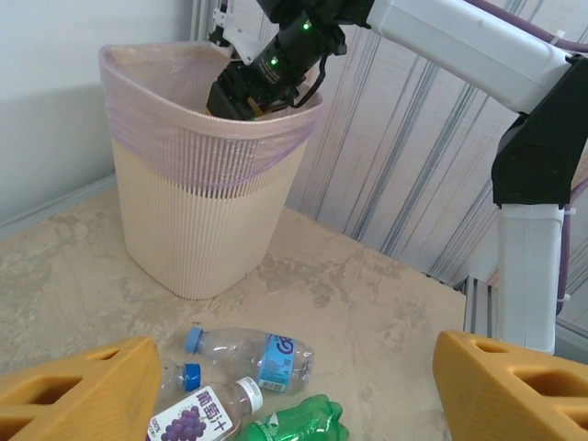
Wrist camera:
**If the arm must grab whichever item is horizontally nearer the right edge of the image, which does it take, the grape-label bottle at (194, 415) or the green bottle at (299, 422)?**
the green bottle

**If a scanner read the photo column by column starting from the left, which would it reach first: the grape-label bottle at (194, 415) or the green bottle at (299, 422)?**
the grape-label bottle

